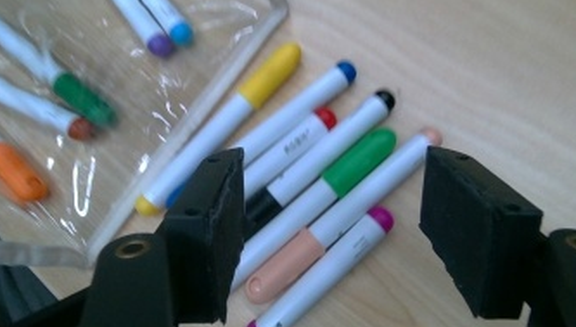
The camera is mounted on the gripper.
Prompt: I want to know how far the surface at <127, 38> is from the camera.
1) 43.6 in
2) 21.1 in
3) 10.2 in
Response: 3

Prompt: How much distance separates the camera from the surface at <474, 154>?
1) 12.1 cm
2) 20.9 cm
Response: 2

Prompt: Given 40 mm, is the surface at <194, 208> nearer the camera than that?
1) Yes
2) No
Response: 2

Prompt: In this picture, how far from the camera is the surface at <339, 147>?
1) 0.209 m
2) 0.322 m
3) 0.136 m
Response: 1

